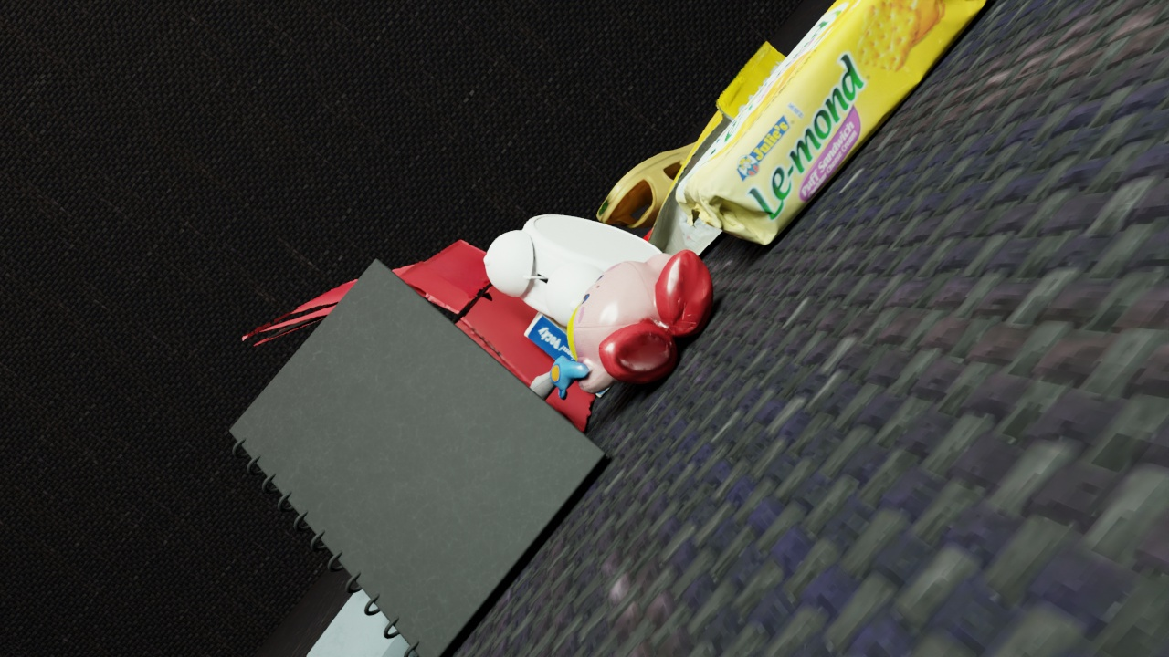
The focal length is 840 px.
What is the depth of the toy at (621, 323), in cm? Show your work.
Edges: (532, 389), (703, 262)
Actual span ≈ 14.7 cm
Span in pixels = √((703 − 532)² + (389 − 262)²) = 213 px
Depth = focal length × actual span ÷ span in pixels = 840 × 14.7 ÷ 213 = 58.0 cm
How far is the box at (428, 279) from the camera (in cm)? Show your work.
Edges: (241, 338), (586, 426)
Actual span ≈ 30.6 cm
Span in pixels = √((586 − 241)² + (426 − 338)²) = 356 px
Depth = focal length × actual span ÷ span in pixels = 840 × 30.6 ÷ 356 = 72.2 cm
